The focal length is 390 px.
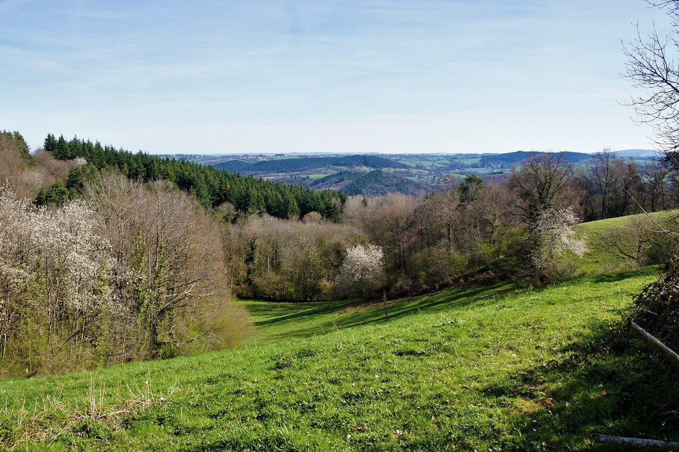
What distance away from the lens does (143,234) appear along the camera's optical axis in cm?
2986

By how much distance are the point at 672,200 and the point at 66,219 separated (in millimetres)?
35789

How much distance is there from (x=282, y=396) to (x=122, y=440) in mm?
3221

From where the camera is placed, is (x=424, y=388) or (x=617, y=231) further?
(x=617, y=231)

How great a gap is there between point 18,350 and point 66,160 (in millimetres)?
68702

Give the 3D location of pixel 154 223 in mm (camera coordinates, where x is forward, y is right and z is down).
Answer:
(30856, -14981, -142)

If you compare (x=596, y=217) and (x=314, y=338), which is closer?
(x=314, y=338)

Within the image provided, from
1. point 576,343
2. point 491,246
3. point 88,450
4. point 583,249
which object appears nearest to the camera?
point 88,450

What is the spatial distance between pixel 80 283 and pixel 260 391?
22.2 metres

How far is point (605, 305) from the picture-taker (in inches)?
512

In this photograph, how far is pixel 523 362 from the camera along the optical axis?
881 centimetres

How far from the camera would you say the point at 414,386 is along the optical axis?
8.22 metres

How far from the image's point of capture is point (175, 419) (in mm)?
7979

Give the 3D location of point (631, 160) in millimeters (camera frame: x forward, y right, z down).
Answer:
(71011, 51879, -11566)

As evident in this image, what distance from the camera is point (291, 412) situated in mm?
7671

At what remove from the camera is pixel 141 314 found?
85.5ft

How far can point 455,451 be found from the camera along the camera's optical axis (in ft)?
18.6

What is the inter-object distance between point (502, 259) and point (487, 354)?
136 ft

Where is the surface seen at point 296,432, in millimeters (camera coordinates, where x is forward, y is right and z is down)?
(6781, -778, 3687)

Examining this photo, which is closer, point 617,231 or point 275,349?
point 275,349

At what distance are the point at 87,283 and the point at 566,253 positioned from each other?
43.3m

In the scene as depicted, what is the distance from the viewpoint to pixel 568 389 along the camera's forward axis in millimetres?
7096

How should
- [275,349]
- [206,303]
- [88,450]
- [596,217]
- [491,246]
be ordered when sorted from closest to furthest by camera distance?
[88,450] < [275,349] < [206,303] < [491,246] < [596,217]
